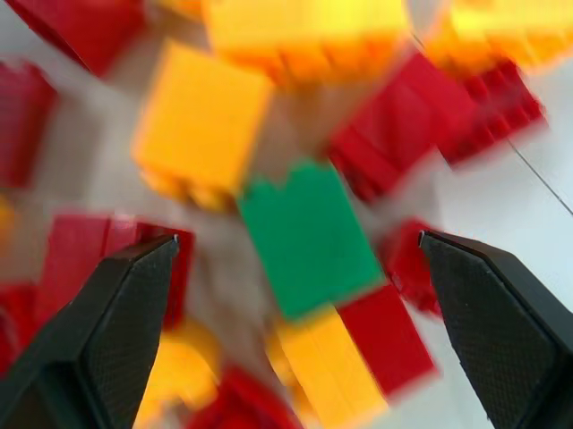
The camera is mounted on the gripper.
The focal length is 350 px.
lens-to-spot at pixel x=47, y=121 distance (centimetres) = 12.5
the spot at pixel x=343, y=247 distance to camera (centimetres) = 10.4
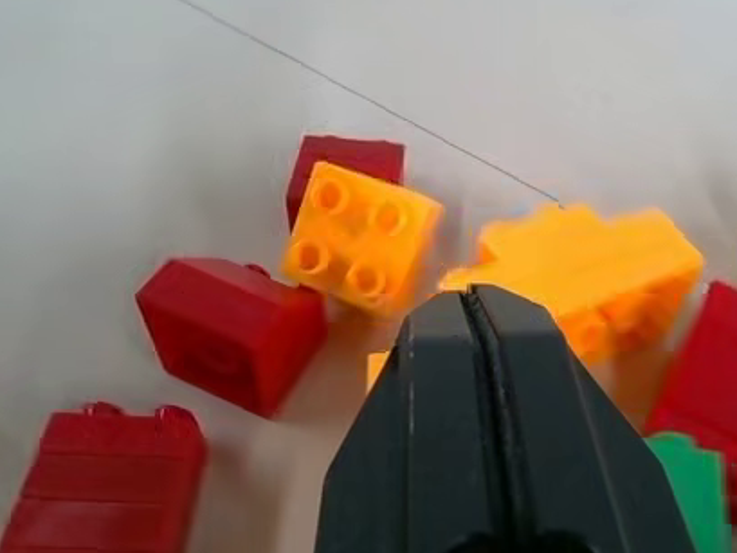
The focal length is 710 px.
lens-to-spot at pixel x=696, y=330 distance (centimetres) = 14.8
the spot at pixel x=300, y=454 distance to camera (centimetres) = 16.7
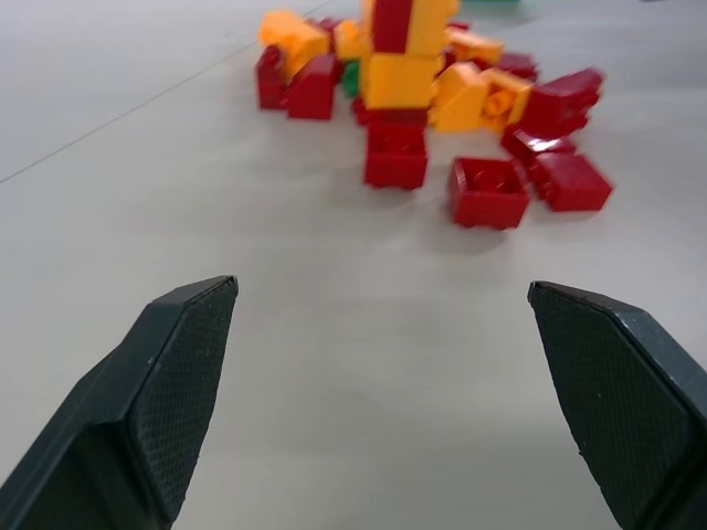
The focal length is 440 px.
lens-to-spot at pixel x=456, y=231 distance (centimetres) = 21.1
the spot at pixel x=402, y=139 distance to camera (centimetres) = 23.0
